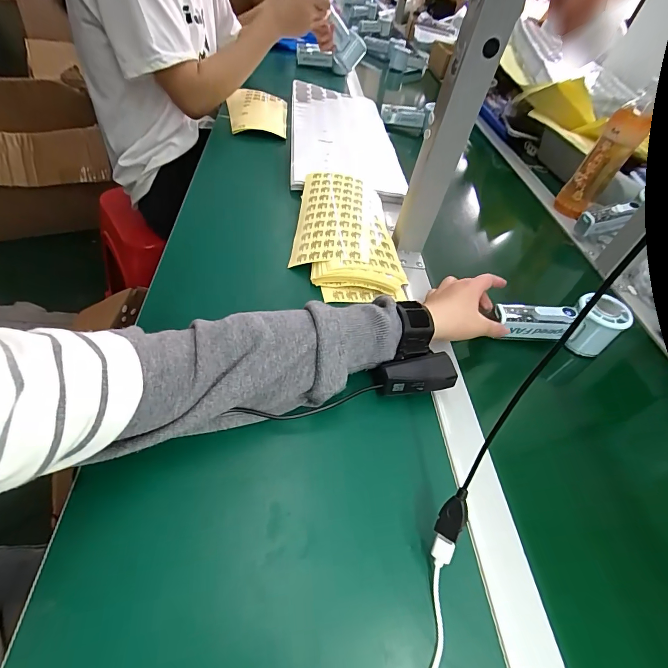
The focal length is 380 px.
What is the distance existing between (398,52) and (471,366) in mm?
1138

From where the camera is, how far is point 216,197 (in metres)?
0.62

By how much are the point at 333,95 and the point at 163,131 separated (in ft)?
1.31

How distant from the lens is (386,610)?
0.26 metres

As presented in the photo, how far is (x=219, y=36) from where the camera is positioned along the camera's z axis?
90.8 cm

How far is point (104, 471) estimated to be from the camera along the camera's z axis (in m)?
0.28

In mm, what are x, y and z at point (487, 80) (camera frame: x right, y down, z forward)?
(154, -254, 376)

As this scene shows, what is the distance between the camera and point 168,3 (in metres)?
0.64

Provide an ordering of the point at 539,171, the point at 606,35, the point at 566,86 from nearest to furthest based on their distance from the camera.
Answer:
the point at 566,86
the point at 539,171
the point at 606,35

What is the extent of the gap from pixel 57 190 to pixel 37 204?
0.12 m

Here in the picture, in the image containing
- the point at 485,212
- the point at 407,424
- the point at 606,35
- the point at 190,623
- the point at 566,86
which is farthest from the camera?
the point at 606,35

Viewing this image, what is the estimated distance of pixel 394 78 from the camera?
1.25 metres

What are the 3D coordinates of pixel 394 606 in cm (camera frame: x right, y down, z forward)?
(4.3, 19.2, 26.4)

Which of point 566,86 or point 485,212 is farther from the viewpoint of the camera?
point 485,212

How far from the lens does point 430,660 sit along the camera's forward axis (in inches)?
9.47

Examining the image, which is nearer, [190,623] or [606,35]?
[190,623]

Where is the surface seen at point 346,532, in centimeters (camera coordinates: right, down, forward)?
(1.0, 15.6, 29.5)

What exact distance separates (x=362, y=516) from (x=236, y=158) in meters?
0.61

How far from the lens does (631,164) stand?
2.245ft

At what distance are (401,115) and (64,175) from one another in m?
1.18

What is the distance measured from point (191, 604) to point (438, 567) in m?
0.17

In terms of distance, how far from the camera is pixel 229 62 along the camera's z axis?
73.3 centimetres

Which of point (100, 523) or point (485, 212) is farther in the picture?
point (485, 212)
